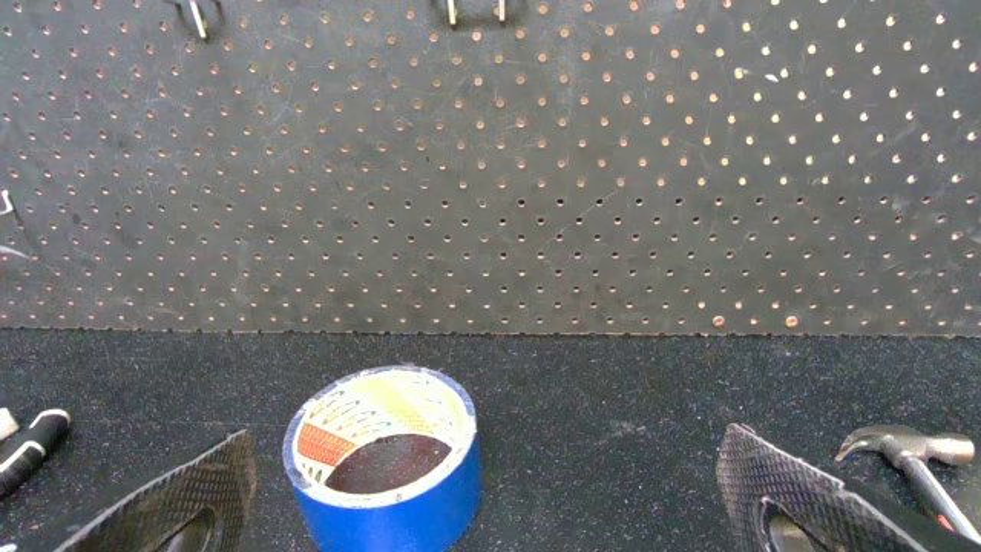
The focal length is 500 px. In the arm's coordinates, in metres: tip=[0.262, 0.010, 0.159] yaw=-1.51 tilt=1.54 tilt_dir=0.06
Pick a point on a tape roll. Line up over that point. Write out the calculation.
Tape roll: at (379, 445)
Spot straight below the gripper: below the picture
Offset right in the picture ≈ -0.071 m
Offset up in the picture ≈ 0.134 m
Picture right, in the arm's axes = (cos(yaw), sin(yaw)) = (cos(-1.51), sin(-1.51)) = (0.061, -0.998)
Picture up, in the arm's axes = (-sin(yaw), cos(yaw)) = (0.998, 0.061)
Move = offset right × picture right + offset up × picture up = -0.071 × (0.061, -0.998) + 0.134 × (0.998, 0.061) = (0.129, 0.079) m
New position = tip + move = (0.262, 0.010) + (0.129, 0.079) = (0.391, 0.089) m
Length of the move = √(0.129² + 0.079²) = 0.151 m
Lined up to begin with (within 0.02 m)? 0.151 ≥ 0.02, so no
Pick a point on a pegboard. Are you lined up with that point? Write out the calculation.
Pegboard: at (679, 166)
Spot straight below the gripper: below the picture
Offset right in the picture ≈ 0.115 m
Offset up in the picture ≈ 0.237 m
Picture right, in the arm's axes = (cos(yaw), sin(yaw)) = (cos(-1.51), sin(-1.51)) = (0.061, -0.998)
Picture up, in the arm's axes = (-sin(yaw), cos(yaw)) = (0.998, 0.061)
Move = offset right × picture right + offset up × picture up = 0.115 × (0.061, -0.998) + 0.237 × (0.998, 0.061) = (0.244, -0.100) m
New position = tip + move = (0.262, 0.010) + (0.244, -0.100) = (0.506, -0.090) m
Length of the move = √(0.244² + (-0.100)²) = 0.264 m
Lined up (within 0.02 m)? 0.264 ≥ 0.02, so no
